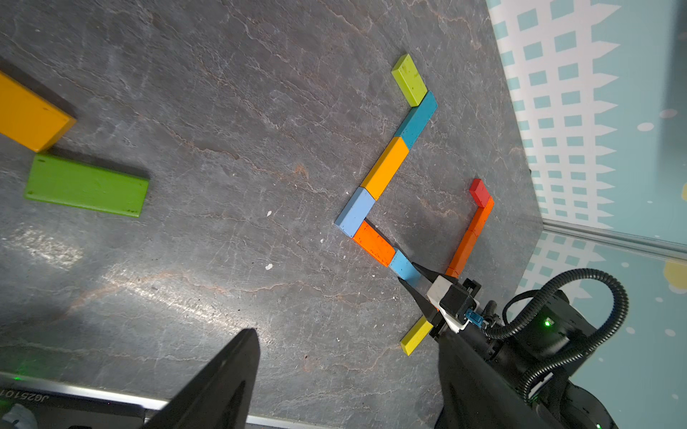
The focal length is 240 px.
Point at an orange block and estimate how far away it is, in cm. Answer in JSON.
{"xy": [366, 237], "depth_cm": 34.0}
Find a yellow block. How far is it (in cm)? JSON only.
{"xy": [383, 172], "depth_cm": 33.7}
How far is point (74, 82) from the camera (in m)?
0.174
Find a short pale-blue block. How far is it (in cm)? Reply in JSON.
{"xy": [349, 221], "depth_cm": 31.8}
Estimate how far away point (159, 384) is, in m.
0.236
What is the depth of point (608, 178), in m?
0.602
